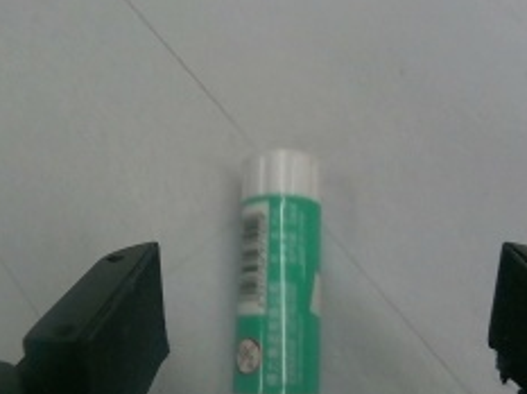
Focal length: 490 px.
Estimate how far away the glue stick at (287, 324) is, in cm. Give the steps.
Physical size ~ 2.2 cm
Edge pixels: (238, 324), (317, 324)
Size in pixels = 317 - 238 = 79 px
Depth = focal length * physical size / size in pixels = 490 * 2.2 / 79 = 13.6 cm
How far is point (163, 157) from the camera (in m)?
0.173
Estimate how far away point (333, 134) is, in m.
0.175
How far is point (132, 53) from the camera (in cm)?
18.2
